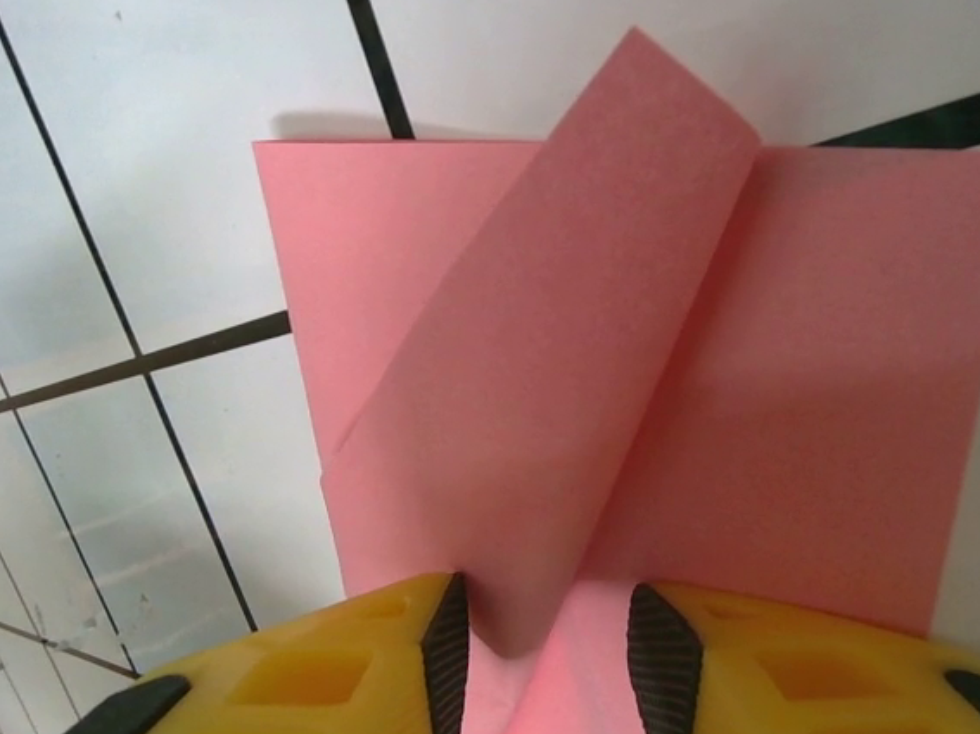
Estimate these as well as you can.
Before approaching the paper near x=559, y=398, the arm must first move 0.1 cm left and 3.2 cm up.
